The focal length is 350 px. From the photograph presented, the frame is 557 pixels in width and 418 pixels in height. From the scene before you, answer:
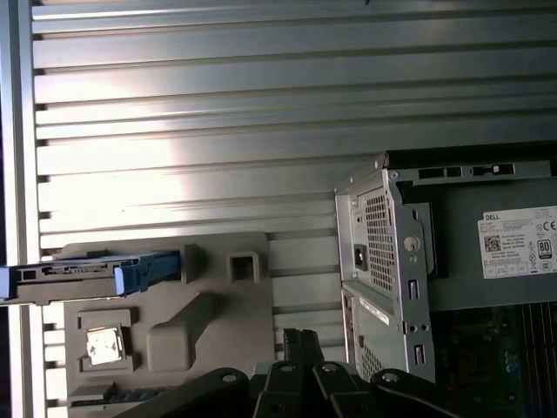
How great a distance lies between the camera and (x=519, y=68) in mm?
391

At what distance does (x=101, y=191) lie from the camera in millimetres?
373

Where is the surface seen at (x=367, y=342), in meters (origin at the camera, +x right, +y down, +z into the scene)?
(0.073, 0.105, 0.279)

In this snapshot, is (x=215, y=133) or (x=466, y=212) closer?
(x=466, y=212)

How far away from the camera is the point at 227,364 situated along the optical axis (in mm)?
361

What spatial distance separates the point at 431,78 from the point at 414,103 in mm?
35

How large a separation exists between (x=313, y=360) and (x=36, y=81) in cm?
42.6

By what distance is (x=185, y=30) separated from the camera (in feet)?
1.26

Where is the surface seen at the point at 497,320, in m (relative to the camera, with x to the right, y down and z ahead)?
(0.223, 0.108, 0.347)

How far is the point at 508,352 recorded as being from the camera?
35.5cm

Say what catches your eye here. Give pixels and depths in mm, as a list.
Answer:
- disk [78,277]: 215 mm
- grey holder [248,331]: 364 mm

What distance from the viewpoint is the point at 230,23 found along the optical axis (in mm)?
385

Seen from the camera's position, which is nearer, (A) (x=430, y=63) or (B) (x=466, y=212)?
(B) (x=466, y=212)

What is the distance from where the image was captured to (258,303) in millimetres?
366

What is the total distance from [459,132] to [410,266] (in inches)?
10.02

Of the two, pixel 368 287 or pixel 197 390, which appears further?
pixel 368 287

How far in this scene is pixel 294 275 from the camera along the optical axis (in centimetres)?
37.3

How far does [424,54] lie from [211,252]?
0.33 m
